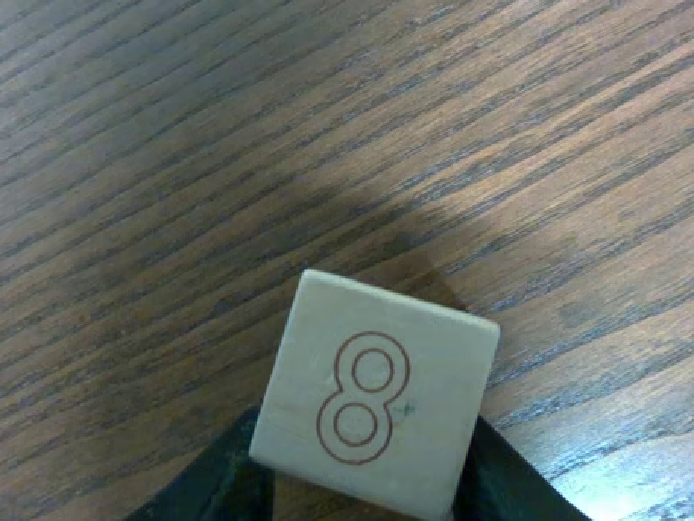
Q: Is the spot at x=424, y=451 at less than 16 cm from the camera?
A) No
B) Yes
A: B
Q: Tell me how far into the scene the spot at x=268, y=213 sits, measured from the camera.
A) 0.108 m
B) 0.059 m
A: A
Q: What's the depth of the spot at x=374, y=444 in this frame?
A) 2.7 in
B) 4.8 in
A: A
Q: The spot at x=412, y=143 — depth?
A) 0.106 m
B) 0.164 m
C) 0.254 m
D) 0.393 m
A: A
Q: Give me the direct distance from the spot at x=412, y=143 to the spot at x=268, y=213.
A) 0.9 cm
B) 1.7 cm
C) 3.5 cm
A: C
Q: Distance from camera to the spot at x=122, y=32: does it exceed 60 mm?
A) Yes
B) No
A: A
